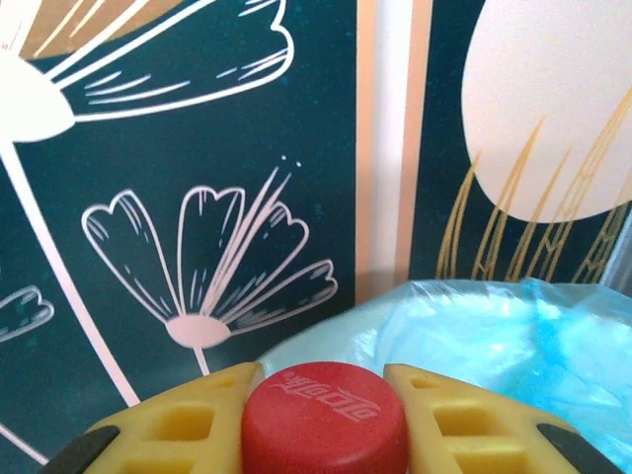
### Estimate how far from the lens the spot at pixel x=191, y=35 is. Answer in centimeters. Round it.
18 cm.

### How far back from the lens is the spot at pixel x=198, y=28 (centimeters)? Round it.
18 cm.

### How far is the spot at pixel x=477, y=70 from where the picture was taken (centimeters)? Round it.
23 cm.

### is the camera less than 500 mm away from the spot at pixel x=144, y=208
Yep.

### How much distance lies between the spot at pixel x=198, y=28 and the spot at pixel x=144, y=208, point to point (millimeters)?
97 mm.

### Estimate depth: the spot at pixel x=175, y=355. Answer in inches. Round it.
11 in.

